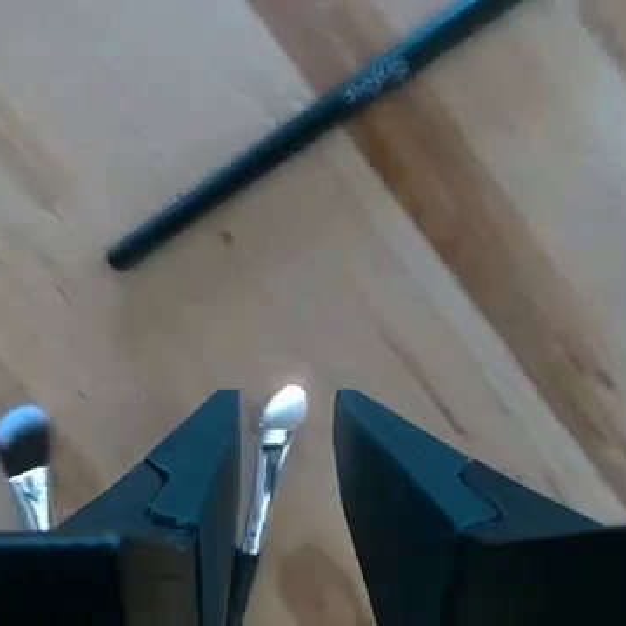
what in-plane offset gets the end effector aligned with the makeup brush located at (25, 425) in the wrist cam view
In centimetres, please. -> left 6.0 centimeters / down 1.3 centimeters
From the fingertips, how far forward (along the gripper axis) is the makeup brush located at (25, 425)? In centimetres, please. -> 1.5 centimeters
